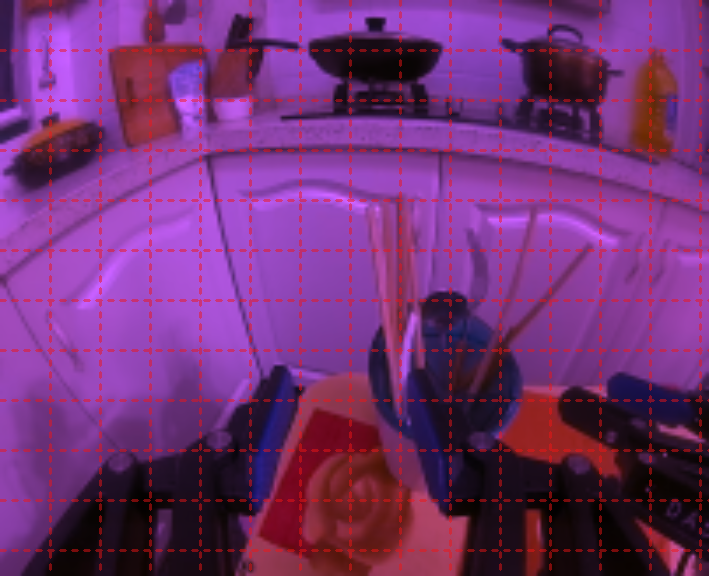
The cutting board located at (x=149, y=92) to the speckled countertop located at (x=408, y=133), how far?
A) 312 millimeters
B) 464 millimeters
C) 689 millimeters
C) 689 millimeters
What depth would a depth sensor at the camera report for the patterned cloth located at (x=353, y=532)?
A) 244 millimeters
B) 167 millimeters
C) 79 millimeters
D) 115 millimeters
A) 244 millimeters
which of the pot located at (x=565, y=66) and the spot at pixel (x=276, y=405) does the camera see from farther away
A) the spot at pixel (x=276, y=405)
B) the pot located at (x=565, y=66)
B) the pot located at (x=565, y=66)
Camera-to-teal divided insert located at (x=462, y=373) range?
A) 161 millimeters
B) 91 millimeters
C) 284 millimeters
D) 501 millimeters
C) 284 millimeters
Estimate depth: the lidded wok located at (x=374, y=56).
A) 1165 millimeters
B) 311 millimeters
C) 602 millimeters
C) 602 millimeters
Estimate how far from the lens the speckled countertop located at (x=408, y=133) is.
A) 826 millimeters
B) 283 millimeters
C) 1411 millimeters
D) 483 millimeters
D) 483 millimeters
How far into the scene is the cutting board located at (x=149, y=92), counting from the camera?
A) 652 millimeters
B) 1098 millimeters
A) 652 millimeters
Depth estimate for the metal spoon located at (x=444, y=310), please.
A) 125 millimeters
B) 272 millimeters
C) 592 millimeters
B) 272 millimeters
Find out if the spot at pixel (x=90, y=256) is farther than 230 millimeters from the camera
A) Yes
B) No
A) Yes
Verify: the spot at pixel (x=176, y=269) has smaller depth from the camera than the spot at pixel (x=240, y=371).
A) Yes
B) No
A) Yes
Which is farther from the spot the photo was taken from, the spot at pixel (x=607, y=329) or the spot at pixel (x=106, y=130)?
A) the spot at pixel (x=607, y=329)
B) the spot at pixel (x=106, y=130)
B) the spot at pixel (x=106, y=130)
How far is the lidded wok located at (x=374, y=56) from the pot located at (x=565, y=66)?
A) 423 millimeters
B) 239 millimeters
A) 423 millimeters
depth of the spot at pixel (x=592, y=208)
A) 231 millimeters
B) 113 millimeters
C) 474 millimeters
C) 474 millimeters
